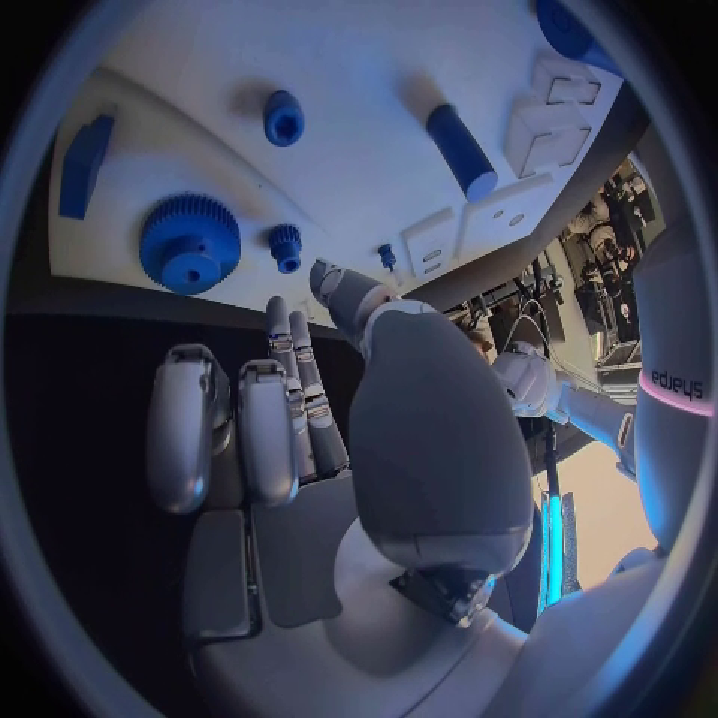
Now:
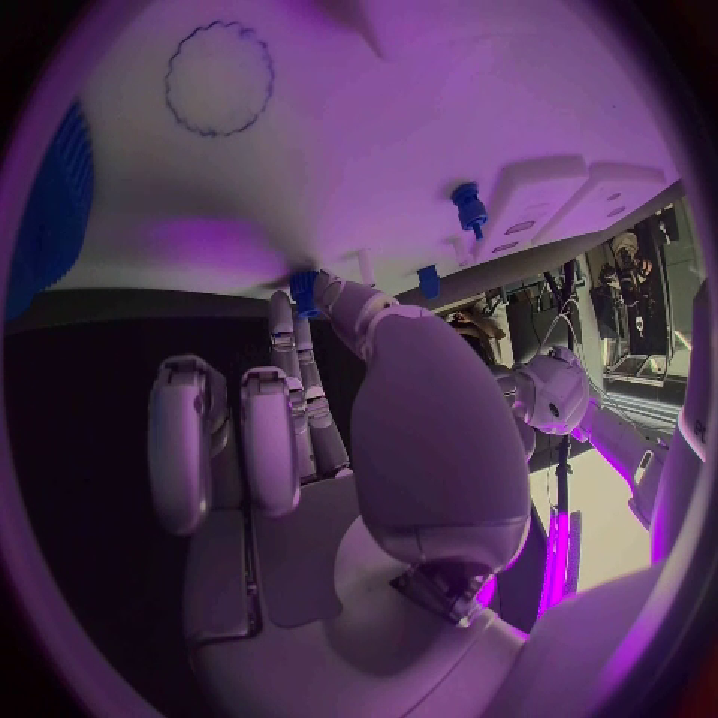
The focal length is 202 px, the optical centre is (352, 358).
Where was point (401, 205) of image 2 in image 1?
[352, 262]
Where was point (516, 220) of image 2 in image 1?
[425, 253]
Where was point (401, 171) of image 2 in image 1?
[347, 249]
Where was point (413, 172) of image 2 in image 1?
[353, 248]
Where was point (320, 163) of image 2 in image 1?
[313, 254]
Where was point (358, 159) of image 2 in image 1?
[328, 250]
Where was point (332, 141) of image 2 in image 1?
[317, 246]
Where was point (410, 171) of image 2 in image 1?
[351, 248]
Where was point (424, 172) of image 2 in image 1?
[358, 247]
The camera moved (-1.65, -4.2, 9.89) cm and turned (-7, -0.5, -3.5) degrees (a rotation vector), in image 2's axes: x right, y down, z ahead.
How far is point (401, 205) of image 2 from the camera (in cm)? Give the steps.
Same point in image 1: (352, 262)
Lens distortion: too large to triangulate
Estimated depth: about 8.5 cm
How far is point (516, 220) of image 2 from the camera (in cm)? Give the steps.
Same point in image 1: (425, 253)
Lens distortion: too large to triangulate
Estimated depth: about 9.4 cm
